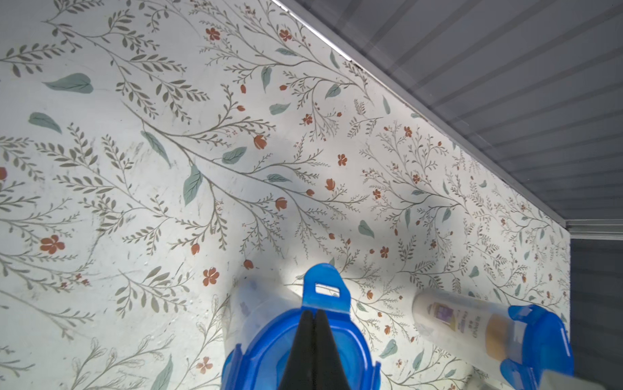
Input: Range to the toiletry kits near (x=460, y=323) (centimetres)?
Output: 28 centimetres
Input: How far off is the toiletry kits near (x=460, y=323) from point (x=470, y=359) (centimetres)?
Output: 4 centimetres
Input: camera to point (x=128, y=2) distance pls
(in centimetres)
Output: 23 centimetres
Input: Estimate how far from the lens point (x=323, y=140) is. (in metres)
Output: 0.31 metres
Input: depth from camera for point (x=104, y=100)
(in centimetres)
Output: 21 centimetres
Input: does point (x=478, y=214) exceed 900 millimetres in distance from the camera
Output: no
